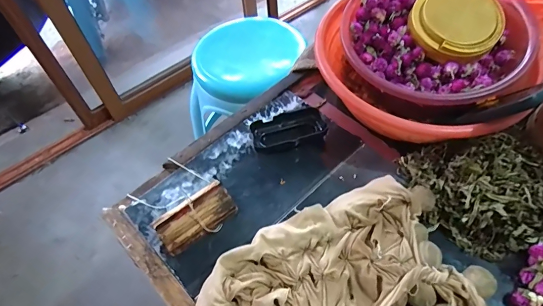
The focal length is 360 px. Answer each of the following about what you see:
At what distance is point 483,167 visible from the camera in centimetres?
43.1

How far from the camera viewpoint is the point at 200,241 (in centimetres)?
44.7

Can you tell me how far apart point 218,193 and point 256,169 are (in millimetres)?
81

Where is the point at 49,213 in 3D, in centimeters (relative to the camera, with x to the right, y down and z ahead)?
(-75.5, 20.6, 121.7)

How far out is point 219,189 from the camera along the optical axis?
0.445 metres

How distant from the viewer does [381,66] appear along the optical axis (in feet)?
1.627

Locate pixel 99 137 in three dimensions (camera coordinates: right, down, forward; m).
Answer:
(-0.668, -0.059, 1.390)

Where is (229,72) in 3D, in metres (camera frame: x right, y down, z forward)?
(-0.106, -0.204, 0.906)

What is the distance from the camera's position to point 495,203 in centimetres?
40.7

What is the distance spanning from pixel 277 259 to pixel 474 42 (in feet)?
1.246

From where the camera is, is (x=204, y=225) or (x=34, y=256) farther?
(x=34, y=256)

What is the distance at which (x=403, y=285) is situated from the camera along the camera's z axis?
363mm

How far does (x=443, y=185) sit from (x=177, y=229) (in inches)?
13.04

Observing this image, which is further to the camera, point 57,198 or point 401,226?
point 57,198

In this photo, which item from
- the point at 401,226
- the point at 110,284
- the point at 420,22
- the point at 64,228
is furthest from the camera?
the point at 64,228

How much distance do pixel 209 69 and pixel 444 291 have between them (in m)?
0.739

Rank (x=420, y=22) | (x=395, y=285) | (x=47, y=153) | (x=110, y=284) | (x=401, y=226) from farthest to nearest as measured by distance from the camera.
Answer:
(x=47, y=153), (x=110, y=284), (x=420, y=22), (x=401, y=226), (x=395, y=285)

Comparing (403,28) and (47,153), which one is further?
(47,153)

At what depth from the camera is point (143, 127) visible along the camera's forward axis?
55.11 inches

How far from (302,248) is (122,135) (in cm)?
117.6

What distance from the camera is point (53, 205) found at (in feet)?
4.045

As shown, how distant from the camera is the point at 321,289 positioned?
37.4 centimetres

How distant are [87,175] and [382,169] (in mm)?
1147
